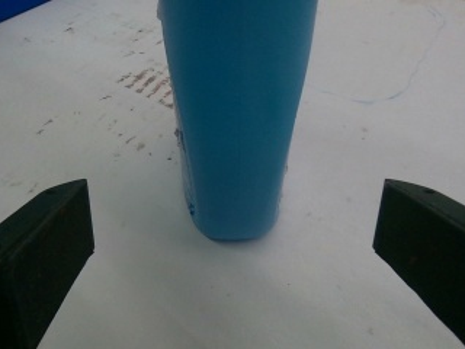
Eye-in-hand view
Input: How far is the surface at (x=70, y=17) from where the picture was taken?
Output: Around 31.8 cm.
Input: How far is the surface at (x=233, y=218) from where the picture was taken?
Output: Around 13.5 cm.
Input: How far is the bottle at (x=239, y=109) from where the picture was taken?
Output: Around 9.6 cm.
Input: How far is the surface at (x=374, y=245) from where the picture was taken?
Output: Around 10.1 cm.
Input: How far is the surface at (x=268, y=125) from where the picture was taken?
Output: Around 10.2 cm.
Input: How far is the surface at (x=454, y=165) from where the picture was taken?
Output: Around 18.9 cm.
